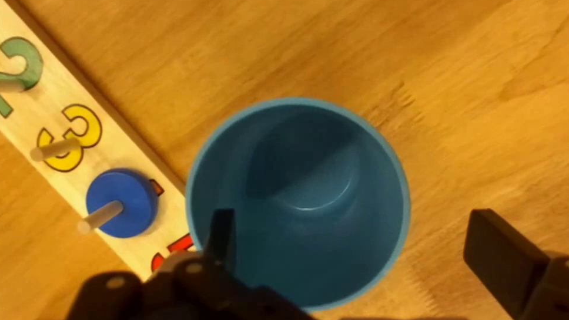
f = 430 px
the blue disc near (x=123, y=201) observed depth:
23.4 cm
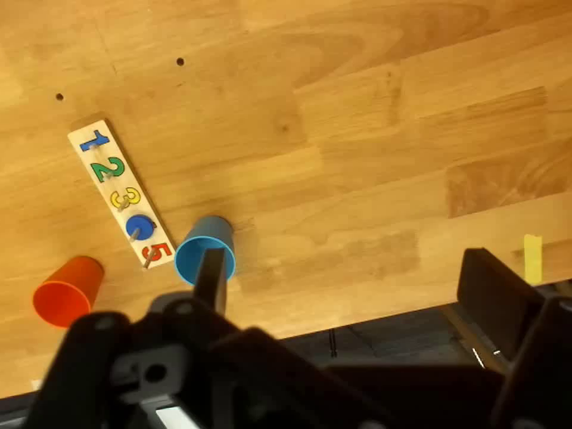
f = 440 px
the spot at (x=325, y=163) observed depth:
58.6 cm
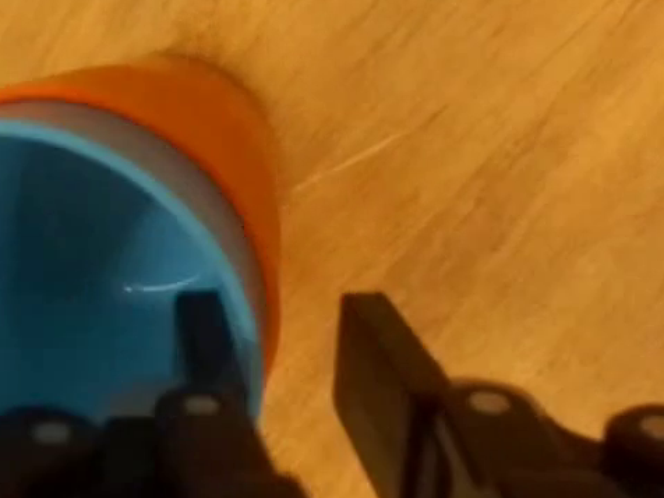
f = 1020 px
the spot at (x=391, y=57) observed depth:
24.0 cm
